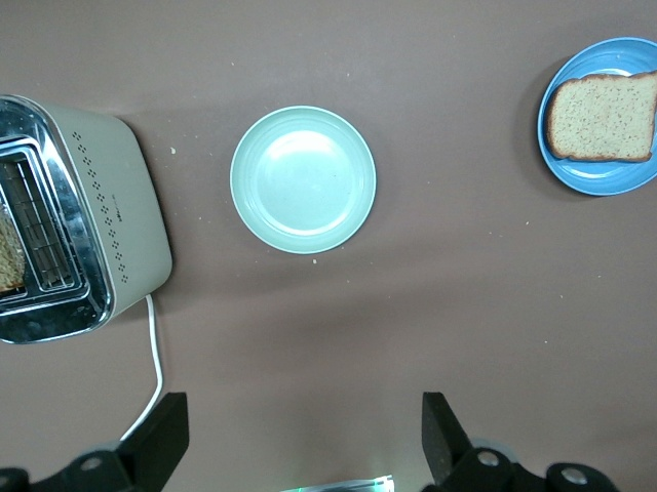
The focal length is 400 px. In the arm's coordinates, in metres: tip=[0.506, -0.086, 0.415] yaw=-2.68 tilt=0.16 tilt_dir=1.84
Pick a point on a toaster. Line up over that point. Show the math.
Toaster: pixel (85, 245)
Where the gripper would land: (332, 223)
Offset right in the image ≈ -0.247 m
Offset up in the image ≈ 0.012 m, ignoring height (the point only appears below the landing spot because of the viewpoint)
Image right, in the arm's axes = (cos(yaw), sin(yaw)) = (cos(-2.68), sin(-2.68)) = (-0.895, -0.445)
Image up, in the arm's axes = (-sin(yaw), cos(yaw)) = (0.445, -0.895)
Move = offset right * image right + offset up * image up = -0.247 * (-0.895, -0.445) + 0.012 * (0.445, -0.895) = (0.226, 0.099) m
Target = tip + move = (0.506, -0.086) + (0.226, 0.099) = (0.732, 0.013) m
Distance to move = sqrt(0.226^2 + 0.099^2) = 0.247 m
Lined up before the move (within 0.02 m)? 0.247 >= 0.02, so no
